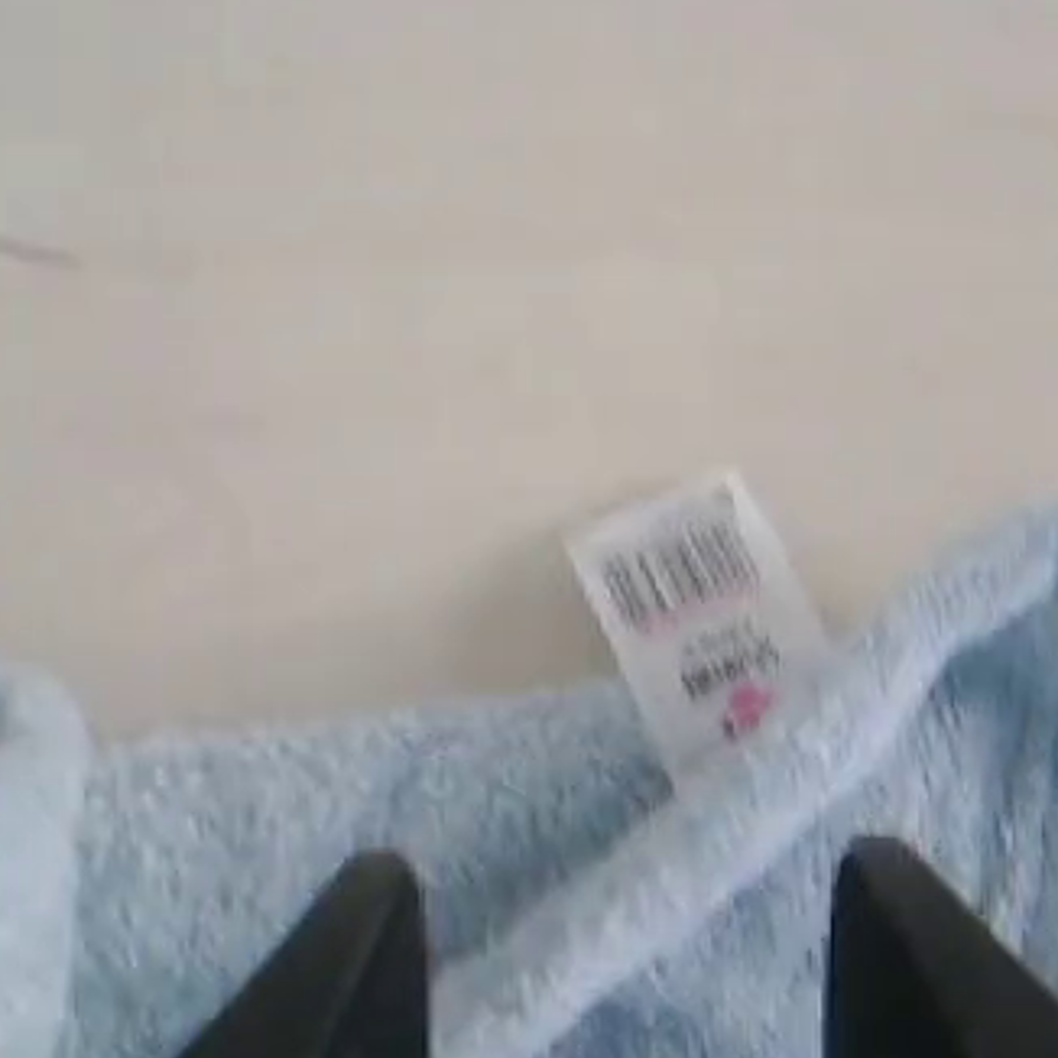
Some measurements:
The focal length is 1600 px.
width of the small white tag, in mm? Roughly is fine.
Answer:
The small white tag: about 29 mm.
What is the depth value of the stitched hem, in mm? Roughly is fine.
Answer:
The depth is 227 mm.
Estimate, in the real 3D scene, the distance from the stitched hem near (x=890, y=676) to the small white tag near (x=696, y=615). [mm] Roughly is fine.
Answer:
They're about 29 mm apart.
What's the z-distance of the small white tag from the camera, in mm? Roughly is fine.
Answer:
Maybe 233 mm.
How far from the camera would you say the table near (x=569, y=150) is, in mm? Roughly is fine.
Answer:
Approximately 251 mm.
